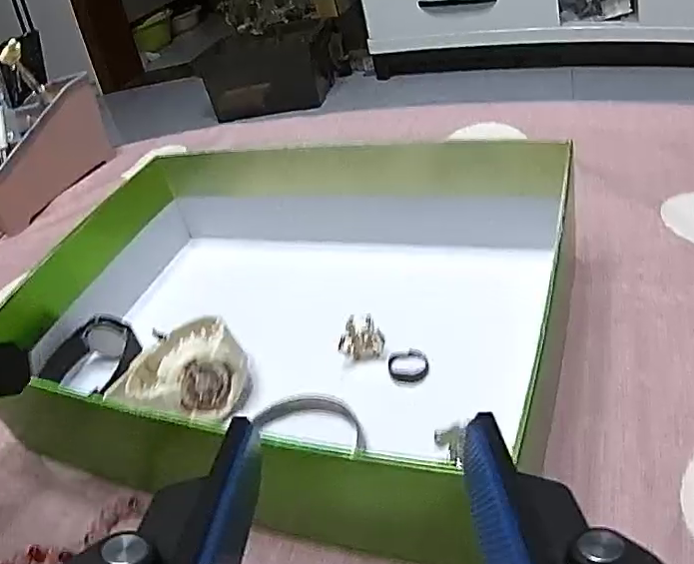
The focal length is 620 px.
| true distance the point at (656, 481) to the point at (294, 384) | 18.1 cm. |
| distance from camera to the point at (294, 384) | 31.1 cm. |
| the point at (290, 104) depth value | 187.7 cm. |
